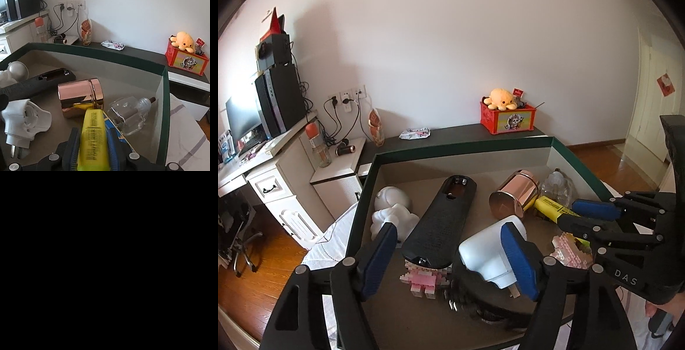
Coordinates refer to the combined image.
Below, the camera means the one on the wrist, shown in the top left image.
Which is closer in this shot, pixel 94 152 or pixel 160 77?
pixel 94 152

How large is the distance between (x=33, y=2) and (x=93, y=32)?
2.013 ft

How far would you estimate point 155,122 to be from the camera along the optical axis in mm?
161

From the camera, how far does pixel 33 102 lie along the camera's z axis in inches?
7.47

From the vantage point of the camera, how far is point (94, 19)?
1049 mm

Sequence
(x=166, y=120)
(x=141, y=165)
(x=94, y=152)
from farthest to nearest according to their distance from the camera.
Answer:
(x=166, y=120) → (x=94, y=152) → (x=141, y=165)

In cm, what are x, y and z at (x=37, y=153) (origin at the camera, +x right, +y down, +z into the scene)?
(-7.9, 8.0, 12.8)

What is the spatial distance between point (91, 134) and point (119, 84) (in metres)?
0.142

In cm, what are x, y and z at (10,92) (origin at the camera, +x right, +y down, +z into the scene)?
(-13.5, 0.7, 15.6)

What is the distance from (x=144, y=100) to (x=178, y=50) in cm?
85.8

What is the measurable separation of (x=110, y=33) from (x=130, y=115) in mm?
1062

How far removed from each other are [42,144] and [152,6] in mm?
1109

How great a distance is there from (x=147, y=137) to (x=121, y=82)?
110 mm

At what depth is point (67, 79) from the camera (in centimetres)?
21.8

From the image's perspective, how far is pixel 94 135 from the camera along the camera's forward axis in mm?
100

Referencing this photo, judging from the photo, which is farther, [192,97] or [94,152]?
[192,97]

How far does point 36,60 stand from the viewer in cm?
27.0

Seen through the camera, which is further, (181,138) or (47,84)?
(47,84)

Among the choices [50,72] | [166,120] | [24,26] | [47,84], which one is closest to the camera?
[166,120]

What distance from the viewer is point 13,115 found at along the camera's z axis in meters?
0.115

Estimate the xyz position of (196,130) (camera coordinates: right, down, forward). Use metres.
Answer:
(0.144, 0.065, 0.163)

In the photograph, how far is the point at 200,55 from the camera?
0.844m

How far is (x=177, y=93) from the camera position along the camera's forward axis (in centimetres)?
87.3
